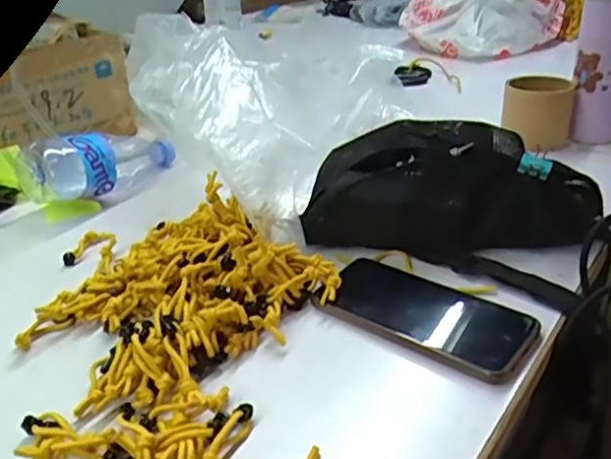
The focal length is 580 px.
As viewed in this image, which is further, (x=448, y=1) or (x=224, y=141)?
(x=448, y=1)

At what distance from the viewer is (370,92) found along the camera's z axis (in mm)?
813

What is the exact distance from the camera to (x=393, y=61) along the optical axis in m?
0.819

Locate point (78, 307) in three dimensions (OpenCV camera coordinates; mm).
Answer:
(-178, 61, 460)

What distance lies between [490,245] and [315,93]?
368 mm

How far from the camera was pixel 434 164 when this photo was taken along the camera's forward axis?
0.498 meters

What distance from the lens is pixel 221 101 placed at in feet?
1.783

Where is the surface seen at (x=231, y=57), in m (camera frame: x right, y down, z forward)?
(-0.074, -0.172, 0.585)

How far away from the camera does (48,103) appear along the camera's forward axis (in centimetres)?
74.6

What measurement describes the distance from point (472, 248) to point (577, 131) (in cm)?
35.9

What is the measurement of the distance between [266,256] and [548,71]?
3.222 ft

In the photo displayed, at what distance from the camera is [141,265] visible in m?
0.474

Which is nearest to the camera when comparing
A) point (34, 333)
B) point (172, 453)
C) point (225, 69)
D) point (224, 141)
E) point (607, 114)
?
point (172, 453)

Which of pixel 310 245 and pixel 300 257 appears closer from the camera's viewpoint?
pixel 300 257

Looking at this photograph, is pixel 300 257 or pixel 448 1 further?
pixel 448 1

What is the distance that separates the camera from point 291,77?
772 millimetres

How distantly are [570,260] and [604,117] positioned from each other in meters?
0.346

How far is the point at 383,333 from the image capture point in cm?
42.5

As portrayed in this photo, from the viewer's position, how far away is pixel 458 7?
3.899ft

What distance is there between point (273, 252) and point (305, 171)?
161mm

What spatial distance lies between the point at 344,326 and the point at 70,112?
52.1 cm

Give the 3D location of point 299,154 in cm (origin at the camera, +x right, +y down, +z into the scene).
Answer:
(-0.6, -7.7, 59.5)

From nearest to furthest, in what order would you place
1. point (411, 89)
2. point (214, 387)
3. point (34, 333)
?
point (214, 387) → point (34, 333) → point (411, 89)
